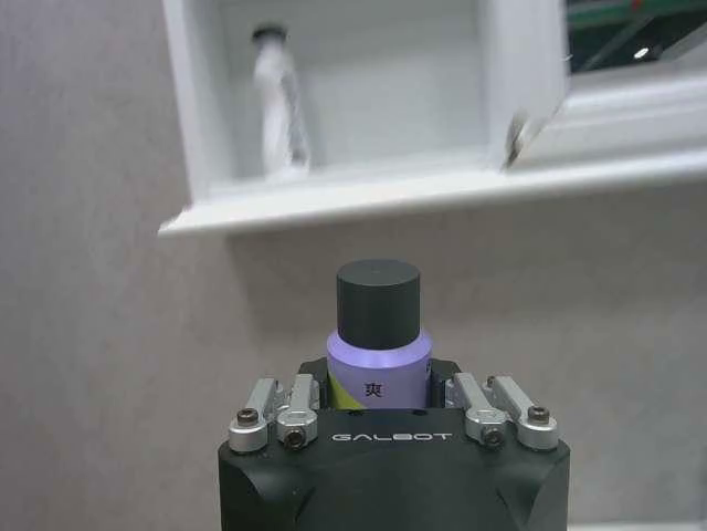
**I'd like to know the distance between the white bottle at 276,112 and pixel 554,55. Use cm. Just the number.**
22.4

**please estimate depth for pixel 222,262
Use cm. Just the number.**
46.8

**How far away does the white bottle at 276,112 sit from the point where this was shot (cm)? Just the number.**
38.4

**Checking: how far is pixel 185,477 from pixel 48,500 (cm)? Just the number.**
18.5

